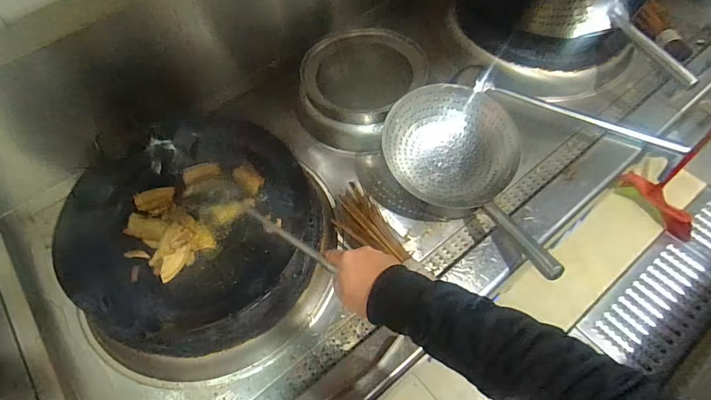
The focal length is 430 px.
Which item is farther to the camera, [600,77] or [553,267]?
[600,77]

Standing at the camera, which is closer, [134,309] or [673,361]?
[134,309]

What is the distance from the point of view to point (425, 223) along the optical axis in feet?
3.000

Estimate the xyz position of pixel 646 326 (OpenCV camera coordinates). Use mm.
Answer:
(1003, 438, 1468)

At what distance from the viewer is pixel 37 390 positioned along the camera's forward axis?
2.330 feet

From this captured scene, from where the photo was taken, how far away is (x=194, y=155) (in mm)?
909

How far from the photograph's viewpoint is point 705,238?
160.9 centimetres

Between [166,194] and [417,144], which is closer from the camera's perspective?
[166,194]

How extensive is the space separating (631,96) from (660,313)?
884mm

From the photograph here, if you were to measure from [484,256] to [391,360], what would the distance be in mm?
266

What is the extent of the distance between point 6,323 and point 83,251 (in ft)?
0.719

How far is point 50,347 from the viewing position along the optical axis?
772 mm

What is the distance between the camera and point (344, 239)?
35.14 inches

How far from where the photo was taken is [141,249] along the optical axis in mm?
821

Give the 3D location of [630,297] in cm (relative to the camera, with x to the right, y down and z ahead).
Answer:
(100.7, 35.8, 155.8)

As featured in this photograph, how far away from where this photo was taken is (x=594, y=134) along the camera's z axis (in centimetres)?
97.6

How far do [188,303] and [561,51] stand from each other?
980 mm

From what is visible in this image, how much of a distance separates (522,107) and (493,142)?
19.4 centimetres

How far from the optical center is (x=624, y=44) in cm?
102.3

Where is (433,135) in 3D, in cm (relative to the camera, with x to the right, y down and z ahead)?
(18.1, -15.1, 98.7)

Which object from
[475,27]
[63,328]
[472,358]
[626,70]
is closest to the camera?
[472,358]

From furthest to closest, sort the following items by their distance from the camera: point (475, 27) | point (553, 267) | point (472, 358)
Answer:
point (475, 27) → point (553, 267) → point (472, 358)

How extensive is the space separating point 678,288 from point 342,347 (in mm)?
1400
